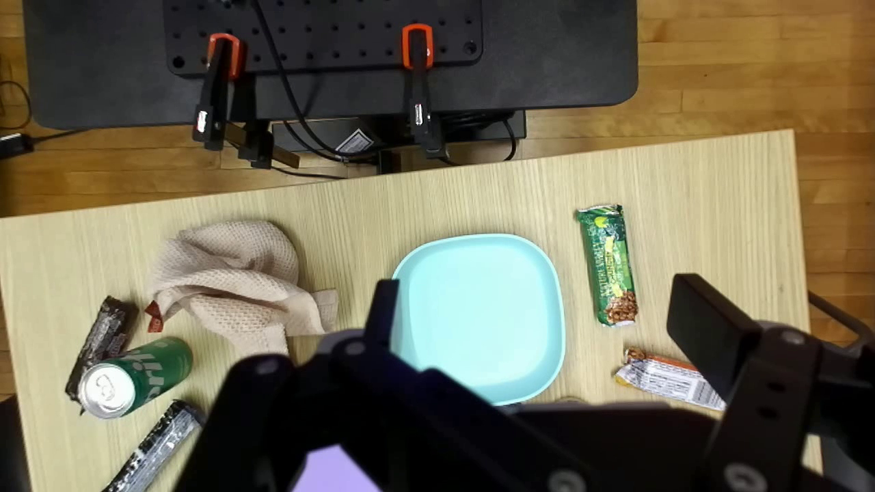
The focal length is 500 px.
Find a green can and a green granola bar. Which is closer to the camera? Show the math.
Green can: at (123, 381), depth ≈ 46.8 cm
Green granola bar: at (603, 224), depth ≈ 53.1 cm
Comparison: 46.8 < 53.1
Closer: green can
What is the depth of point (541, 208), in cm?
55.4
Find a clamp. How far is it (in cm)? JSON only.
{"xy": [418, 36], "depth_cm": 48.1}
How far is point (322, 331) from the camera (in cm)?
52.7
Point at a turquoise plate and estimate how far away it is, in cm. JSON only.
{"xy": [478, 329], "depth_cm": 56.2}
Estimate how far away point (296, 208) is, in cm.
56.1
